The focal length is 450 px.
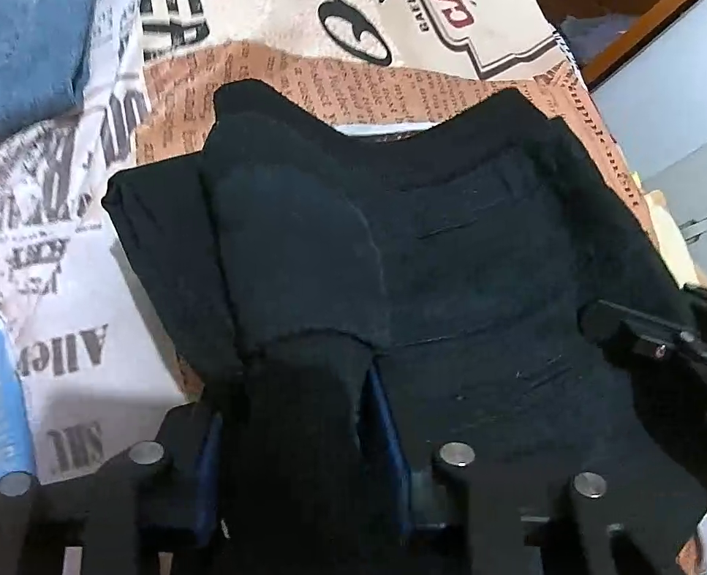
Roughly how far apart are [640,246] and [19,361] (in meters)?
0.269

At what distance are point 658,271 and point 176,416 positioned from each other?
20.5cm

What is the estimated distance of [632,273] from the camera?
178 mm

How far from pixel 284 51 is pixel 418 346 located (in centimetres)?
19.7

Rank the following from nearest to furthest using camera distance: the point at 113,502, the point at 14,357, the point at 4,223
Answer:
1. the point at 113,502
2. the point at 14,357
3. the point at 4,223

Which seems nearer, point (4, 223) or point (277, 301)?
point (277, 301)

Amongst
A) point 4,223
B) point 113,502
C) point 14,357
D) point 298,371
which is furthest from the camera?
point 4,223

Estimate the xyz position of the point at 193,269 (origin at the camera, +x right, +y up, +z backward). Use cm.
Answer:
(-4.4, 0.5, -11.9)

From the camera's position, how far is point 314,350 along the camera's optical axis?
109 millimetres

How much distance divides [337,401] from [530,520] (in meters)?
0.052

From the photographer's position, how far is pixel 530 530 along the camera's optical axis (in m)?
0.068

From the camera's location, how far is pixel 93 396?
0.435 feet

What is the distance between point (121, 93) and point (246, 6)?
3.84 inches

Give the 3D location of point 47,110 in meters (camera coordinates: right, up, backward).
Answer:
(-0.160, 0.092, -0.184)

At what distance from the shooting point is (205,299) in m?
0.117

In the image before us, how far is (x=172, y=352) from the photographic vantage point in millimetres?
145

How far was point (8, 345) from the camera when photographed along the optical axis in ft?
0.484

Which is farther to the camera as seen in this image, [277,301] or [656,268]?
[656,268]

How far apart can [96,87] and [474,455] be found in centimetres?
24.6

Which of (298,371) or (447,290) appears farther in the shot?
(447,290)

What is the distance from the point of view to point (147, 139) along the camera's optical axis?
19.9cm

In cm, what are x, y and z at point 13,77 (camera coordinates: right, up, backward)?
(-19.4, 12.0, -18.3)

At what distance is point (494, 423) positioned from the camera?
0.517ft
